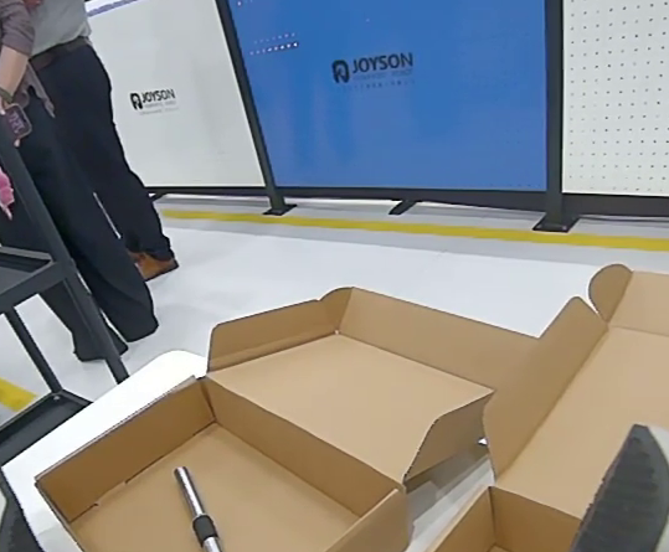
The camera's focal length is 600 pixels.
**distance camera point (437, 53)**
226 centimeters

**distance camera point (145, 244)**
242 centimeters

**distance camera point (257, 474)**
57 centimeters

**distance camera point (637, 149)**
197 centimeters

